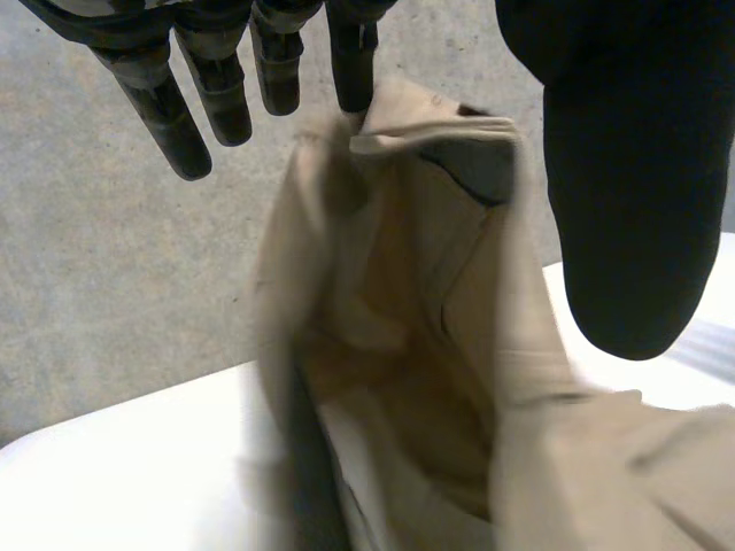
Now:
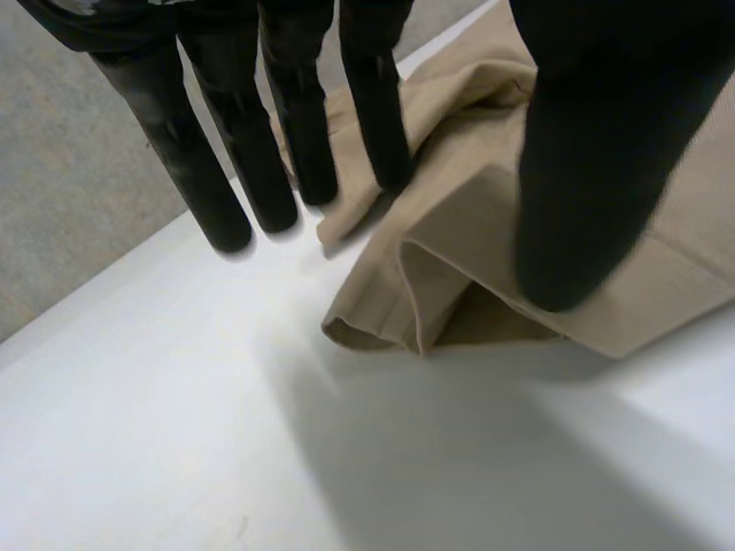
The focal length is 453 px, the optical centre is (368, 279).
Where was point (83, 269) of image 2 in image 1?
[130, 387]
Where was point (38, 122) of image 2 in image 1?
[156, 259]
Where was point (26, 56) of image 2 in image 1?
[174, 210]
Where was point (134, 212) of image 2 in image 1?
[198, 352]
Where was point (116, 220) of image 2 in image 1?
[179, 354]
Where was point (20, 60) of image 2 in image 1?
[167, 211]
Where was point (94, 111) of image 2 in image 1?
[205, 263]
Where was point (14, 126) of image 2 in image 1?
[136, 257]
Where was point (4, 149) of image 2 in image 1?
[118, 272]
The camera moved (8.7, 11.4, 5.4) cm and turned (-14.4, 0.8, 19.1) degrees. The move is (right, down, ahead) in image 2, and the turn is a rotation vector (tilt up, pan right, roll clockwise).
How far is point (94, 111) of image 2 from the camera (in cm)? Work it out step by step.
In image 1: (205, 263)
Lens distortion: small
Corrected for the turn = (205, 263) rotated by (14.4, -0.8, -19.1) degrees = (178, 206)
Parallax in y = 206 − 111 = 95 px
Pixels from centre = 206 − 279 = -73 px
Depth = (focal length × move down − pixels from centre × move ahead) ÷ parallax = (453 × 11.4 − (-73) × 5.4) ÷ 95 = (5164.2 − (-394.2)) ÷ 95 = 5558.4 ÷ 95 = 58.5 cm
